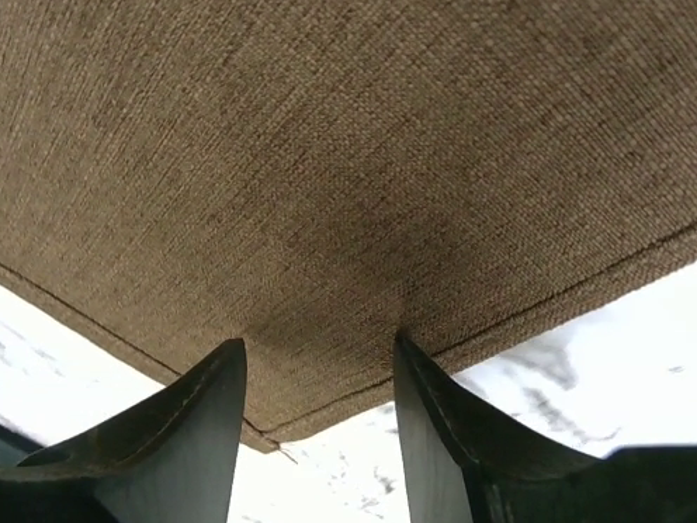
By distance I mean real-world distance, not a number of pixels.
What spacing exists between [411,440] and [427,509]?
23 millimetres

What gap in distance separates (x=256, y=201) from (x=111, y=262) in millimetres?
52

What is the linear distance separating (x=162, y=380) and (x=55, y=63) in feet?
0.357

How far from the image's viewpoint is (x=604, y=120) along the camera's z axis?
0.320ft

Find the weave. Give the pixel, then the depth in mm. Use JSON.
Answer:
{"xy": [352, 121], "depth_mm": 108}

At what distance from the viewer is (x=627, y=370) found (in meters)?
0.139

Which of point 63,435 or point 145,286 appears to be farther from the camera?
point 63,435

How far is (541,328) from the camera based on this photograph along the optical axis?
13.3 cm

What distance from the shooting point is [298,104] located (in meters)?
0.107

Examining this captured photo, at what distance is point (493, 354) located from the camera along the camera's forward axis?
143 millimetres

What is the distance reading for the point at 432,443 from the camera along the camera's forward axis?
89 mm

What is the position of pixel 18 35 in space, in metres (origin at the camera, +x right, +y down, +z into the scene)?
(-0.066, -0.045, 0.109)

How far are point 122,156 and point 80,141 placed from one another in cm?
1.0

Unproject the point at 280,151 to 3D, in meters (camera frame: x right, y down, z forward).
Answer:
(-0.014, -0.023, 0.115)

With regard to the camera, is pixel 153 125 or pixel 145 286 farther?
pixel 145 286

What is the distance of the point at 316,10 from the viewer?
9.5 cm

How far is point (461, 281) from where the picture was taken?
0.424 feet

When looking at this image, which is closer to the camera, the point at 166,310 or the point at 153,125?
the point at 153,125
